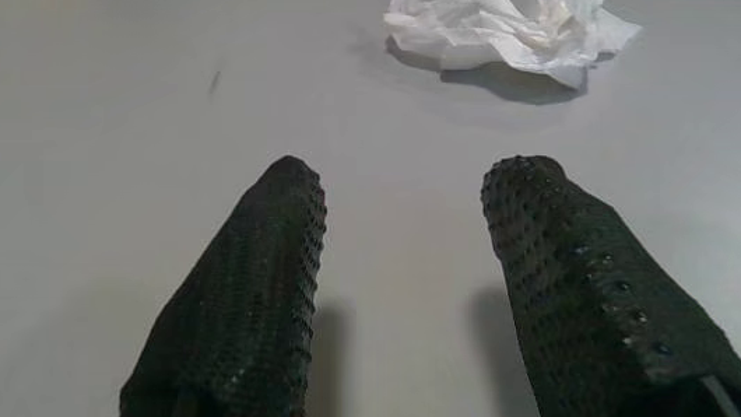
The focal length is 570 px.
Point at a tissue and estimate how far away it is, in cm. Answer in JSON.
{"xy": [502, 28], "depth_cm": 20.4}
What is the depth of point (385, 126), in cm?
19.7
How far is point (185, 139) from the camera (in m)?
0.204
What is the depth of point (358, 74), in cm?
22.7
